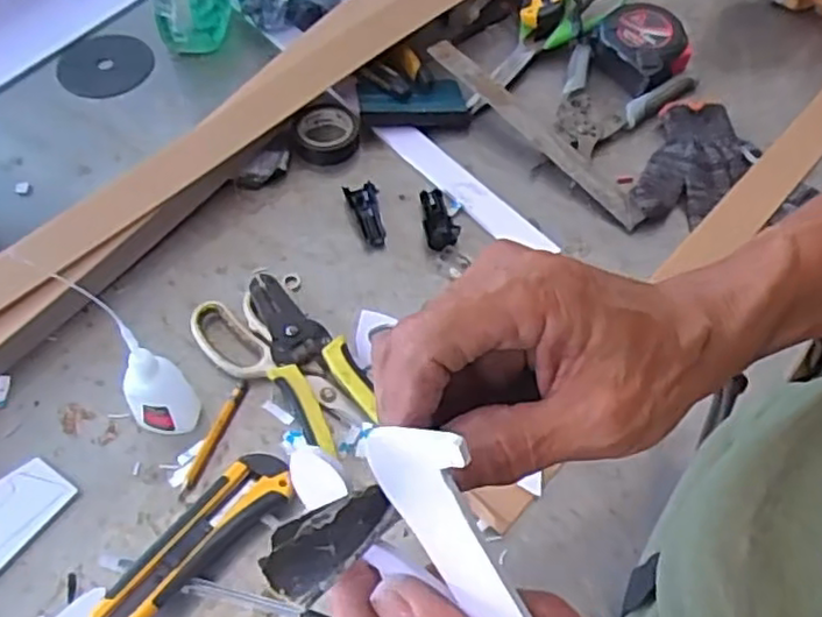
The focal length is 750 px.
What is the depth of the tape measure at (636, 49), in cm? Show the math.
Edge pixels: (593, 50), (691, 50)
True size across the line of sight: about 9.3 cm
Apparent size = 691 - 593 = 98 px
Depth = focal length * true size / apparent size = 750 * 9.3 / 98 = 71.2 cm
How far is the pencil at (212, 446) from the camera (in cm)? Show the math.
Edge pixels: (246, 380), (180, 497)
True size across the line of sight: about 9.1 cm
Apparent size = sqrt((246 - 180)^2 + (497 - 380)^2) = 134 px
Depth = focal length * true size / apparent size = 750 * 9.1 / 134 = 50.9 cm
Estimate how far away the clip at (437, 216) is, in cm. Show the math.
Edge pixels: (426, 190), (441, 252)
True size across the line of sight: about 5.2 cm
Apparent size = sqrt((441 - 426)^2 + (252 - 190)^2) = 64 px
Depth = focal length * true size / apparent size = 750 * 5.2 / 64 = 60.9 cm
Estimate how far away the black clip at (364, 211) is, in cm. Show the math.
Edge pixels: (359, 187), (380, 248)
True size across the line of sight: about 5.4 cm
Apparent size = sqrt((380 - 359)^2 + (248 - 187)^2) = 65 px
Depth = focal length * true size / apparent size = 750 * 5.4 / 65 = 62.3 cm
